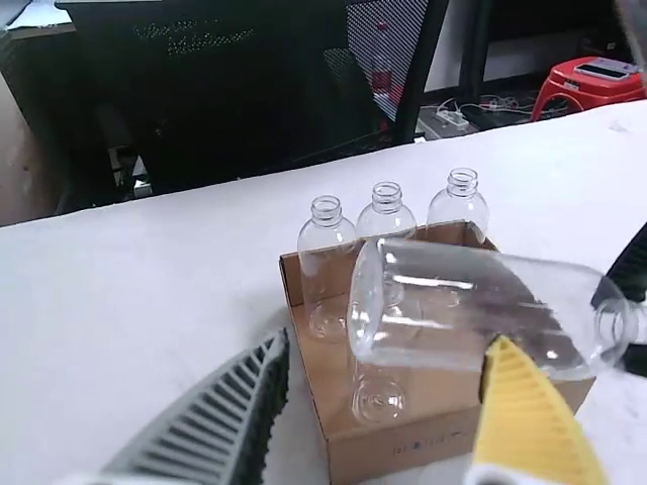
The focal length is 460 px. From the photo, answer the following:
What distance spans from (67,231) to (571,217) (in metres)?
0.61

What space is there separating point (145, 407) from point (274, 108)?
0.50m

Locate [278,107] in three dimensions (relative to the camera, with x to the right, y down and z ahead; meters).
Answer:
(-0.070, -0.219, 0.724)

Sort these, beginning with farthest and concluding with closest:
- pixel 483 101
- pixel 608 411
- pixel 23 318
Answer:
pixel 483 101
pixel 23 318
pixel 608 411

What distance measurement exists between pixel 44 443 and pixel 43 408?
3.6 centimetres

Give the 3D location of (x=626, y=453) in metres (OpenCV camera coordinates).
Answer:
(0.198, 0.135, 0.296)

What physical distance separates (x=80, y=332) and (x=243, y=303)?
0.531 ft

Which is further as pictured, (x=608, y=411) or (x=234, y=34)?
(x=234, y=34)

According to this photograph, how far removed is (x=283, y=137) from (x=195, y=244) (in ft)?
0.96

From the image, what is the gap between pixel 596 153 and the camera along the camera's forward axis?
58.9cm

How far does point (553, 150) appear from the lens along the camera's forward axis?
607 millimetres

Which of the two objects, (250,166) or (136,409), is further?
(250,166)

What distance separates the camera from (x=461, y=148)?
2.093 feet

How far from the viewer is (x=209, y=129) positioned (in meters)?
0.72

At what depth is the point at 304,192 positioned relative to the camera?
23.52 inches

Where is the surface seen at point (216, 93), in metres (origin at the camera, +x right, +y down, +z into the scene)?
(-0.158, -0.227, 0.682)

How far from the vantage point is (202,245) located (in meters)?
0.54

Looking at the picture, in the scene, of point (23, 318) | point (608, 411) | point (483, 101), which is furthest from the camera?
point (483, 101)

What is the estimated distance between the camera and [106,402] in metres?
0.38

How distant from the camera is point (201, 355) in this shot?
1.345 ft

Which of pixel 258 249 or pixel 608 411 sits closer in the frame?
pixel 608 411

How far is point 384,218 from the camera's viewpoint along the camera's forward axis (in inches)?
13.72

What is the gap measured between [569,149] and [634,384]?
369 millimetres
